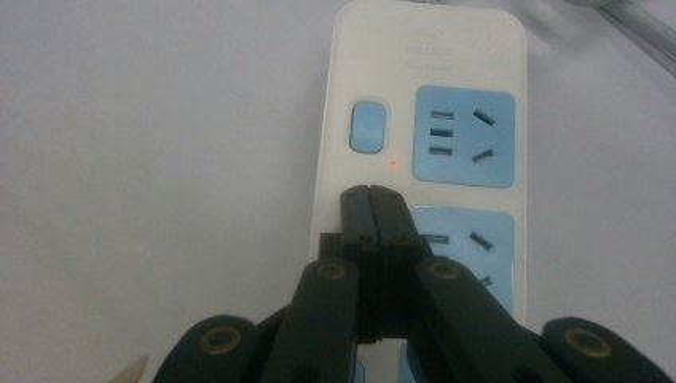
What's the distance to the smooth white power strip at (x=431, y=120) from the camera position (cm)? Its depth is about 11.8 cm.
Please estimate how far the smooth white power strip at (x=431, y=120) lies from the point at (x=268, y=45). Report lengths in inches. Roughly 3.3 in.
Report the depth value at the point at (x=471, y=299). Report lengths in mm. Roughly 62 mm.
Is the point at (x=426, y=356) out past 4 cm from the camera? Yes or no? Yes.
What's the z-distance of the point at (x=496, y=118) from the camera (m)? That's 0.118 m.
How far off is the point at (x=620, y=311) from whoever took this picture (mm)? Roughly 136 mm from the viewpoint.
